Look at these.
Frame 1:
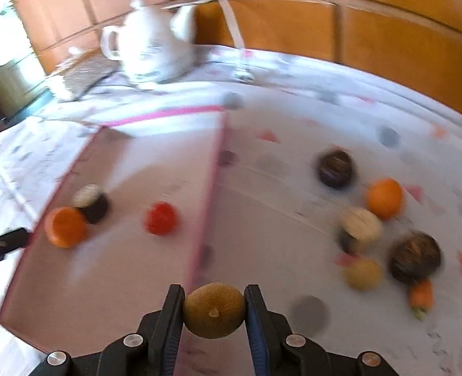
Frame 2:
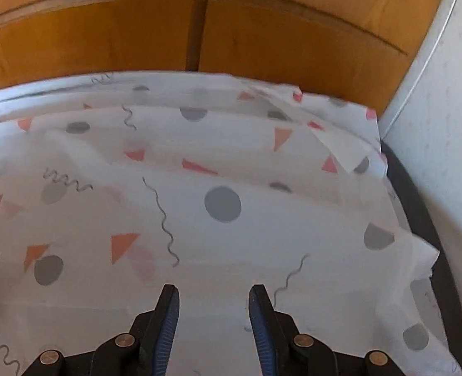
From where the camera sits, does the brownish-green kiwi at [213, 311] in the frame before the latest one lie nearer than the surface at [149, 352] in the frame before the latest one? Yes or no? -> no
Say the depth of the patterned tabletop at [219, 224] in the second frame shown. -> 8.3 inches
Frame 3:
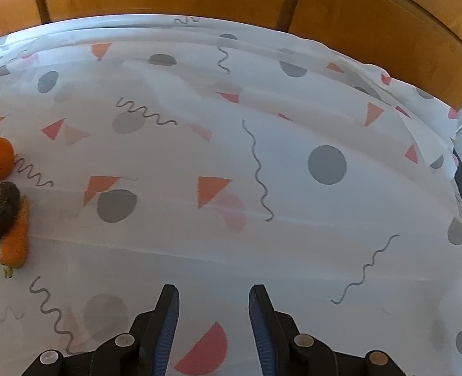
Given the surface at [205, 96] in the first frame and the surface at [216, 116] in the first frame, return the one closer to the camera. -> the surface at [216, 116] in the first frame
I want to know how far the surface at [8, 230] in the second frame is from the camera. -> 6.8 inches
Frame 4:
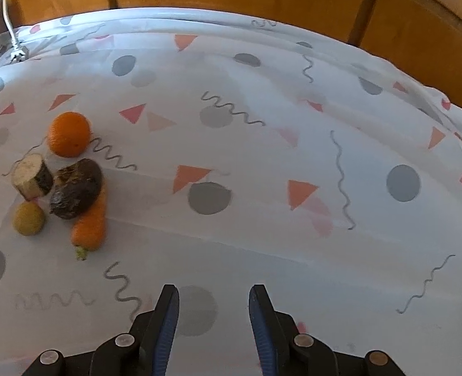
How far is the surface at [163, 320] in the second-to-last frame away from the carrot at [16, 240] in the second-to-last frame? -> 5.1 inches
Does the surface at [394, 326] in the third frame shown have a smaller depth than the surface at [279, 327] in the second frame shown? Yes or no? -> no
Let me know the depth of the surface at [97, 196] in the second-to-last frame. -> 6.6 inches
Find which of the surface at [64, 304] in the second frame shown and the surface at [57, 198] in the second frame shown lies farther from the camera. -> the surface at [57, 198] in the second frame shown
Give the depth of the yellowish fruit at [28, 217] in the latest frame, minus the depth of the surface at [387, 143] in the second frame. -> -12.4 inches
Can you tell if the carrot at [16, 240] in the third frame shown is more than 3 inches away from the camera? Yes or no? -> yes
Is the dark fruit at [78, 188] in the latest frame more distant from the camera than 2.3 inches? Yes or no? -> yes
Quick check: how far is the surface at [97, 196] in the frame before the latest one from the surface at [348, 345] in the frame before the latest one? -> 8.2 inches
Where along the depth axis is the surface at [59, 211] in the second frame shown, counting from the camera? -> 7.9 inches
